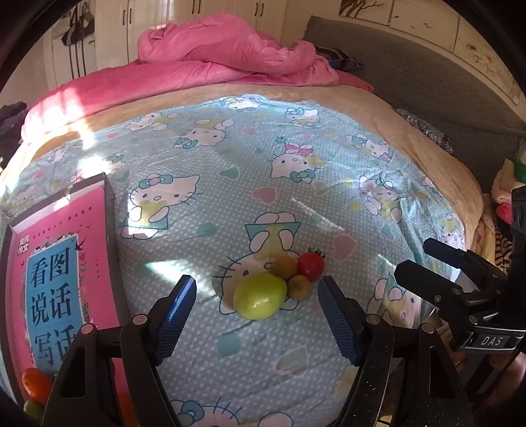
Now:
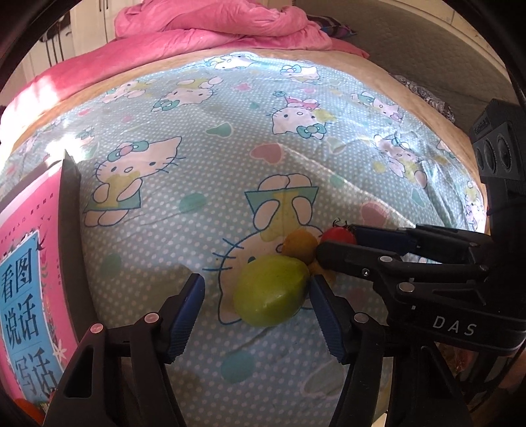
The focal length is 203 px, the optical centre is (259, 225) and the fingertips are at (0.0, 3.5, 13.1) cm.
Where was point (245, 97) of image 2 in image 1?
[251, 142]
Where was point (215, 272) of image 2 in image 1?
[220, 279]
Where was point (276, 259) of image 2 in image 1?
[263, 273]
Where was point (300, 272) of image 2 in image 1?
[279, 284]
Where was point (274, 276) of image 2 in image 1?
[261, 285]
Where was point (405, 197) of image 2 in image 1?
[374, 232]
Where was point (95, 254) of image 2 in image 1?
[130, 259]
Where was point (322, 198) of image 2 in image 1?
[302, 231]
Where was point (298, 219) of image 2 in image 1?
[282, 246]
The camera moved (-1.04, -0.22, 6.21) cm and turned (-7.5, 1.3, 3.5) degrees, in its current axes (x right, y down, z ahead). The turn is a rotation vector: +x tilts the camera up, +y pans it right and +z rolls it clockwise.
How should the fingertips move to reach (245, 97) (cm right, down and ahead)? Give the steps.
Same point in image 1: (251, 142)
Lens distortion: too large to triangulate
Estimated depth ~ 24.7 cm
Right of the camera ~ -1.9 cm
Down from the camera ~ -18.2 cm
From the fingertips = (right, down, depth) - fingertips = (-1.9, -18.2, 24.7) - (0.0, 3.5, 13.1) = (-1.9, -21.7, 11.6) cm
If I closed now, would that point be between the fingertips? no
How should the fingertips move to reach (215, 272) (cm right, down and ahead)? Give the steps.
Same point in image 1: (220, 279)
Lens distortion: too large to triangulate
Estimated depth ~ 12.7 cm
Right of the camera ~ -2.8 cm
Down from the camera ~ 3.1 cm
From the fingertips = (right, down, depth) - fingertips = (-2.8, 3.1, 12.7) - (0.0, 3.5, 13.1) = (-2.8, -0.4, -0.4) cm
If I closed now, would that point be between the fingertips? maybe
